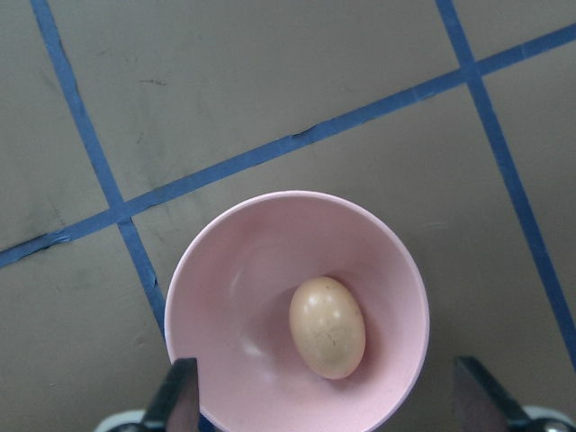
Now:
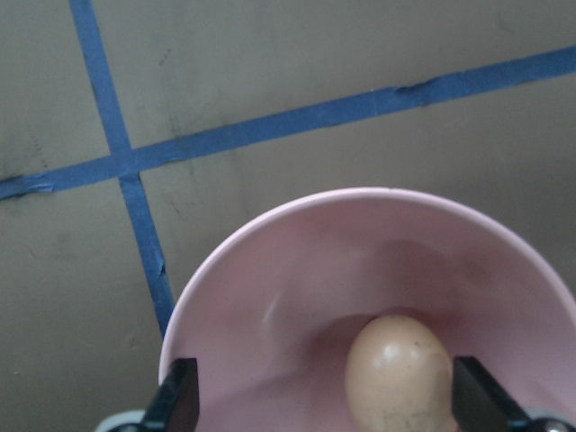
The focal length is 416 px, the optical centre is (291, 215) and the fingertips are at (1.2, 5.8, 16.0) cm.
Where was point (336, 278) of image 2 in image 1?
[274, 263]
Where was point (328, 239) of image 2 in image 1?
[262, 236]
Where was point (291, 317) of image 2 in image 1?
[250, 297]
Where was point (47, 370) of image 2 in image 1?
[76, 376]
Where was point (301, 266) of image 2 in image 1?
[250, 259]
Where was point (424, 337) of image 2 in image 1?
[332, 283]
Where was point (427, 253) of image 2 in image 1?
[328, 234]
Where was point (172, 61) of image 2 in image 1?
[145, 140]
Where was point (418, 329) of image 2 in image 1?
[328, 280]
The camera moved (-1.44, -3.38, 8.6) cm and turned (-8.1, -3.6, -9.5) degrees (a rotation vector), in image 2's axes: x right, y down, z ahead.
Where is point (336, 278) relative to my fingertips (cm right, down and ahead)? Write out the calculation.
Same point in image 1: (274, 263)
Lens distortion: small
Corrected for the turn = (274, 263) rotated by (8.1, 3.6, 9.5) degrees = (297, 203)
Parallax in y = 203 - 278 = -75 px
Pixels from centre = 203 - 215 = -12 px
Depth = (focal length · move down - pixels from centre · move ahead) / parallax = (416 · (-3.38) - (-12) · 8.6) / (-75) = (-1406.08 - (-103.2)) / (-75) = -1302.88 / (-75) = 17.4 cm
Right of the camera = (x - centre x) · depth / focal length = (336 - 291) · 17.4 / 416 = 1.9 cm
Down from the camera = (y - centre y) · depth / focal length = (278 - 215) · 17.4 / 416 = 2.6 cm
From the fingertips = (right, down, depth) - fingertips = (1.9, 2.6, 17.4) - (1.2, 5.8, 16.0) = (0.7, -3.2, 1.4) cm
Would closing now pinch that exact spot? no
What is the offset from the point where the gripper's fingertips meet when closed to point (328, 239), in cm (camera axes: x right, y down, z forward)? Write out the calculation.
Same point in image 1: (262, 236)
Lens distortion: small
Corrected for the turn = (262, 236) rotated by (8.1, 3.6, 9.5) degrees = (290, 174)
Parallax in y = 174 - 239 = -65 px
Pixels from centre = 174 - 215 = -41 px
Depth = (focal length · move down - pixels from centre · move ahead) / parallax = (416 · (-3.38) - (-41) · 8.6) / (-65) = (-1406.08 - (-352.6)) / (-65) = -1053.48 / (-65) = 16.2 cm
Right of the camera = (x - centre x) · depth / focal length = (328 - 291) · 16.2 / 416 = 1.4 cm
Down from the camera = (y - centre y) · depth / focal length = (239 - 215) · 16.2 / 416 = 0.9 cm
From the fingertips = (right, down, depth) - fingertips = (1.4, 0.9, 16.2) - (1.2, 5.8, 16.0) = (0.2, -4.9, 0.2) cm
Would closing now pinch that exact spot? no
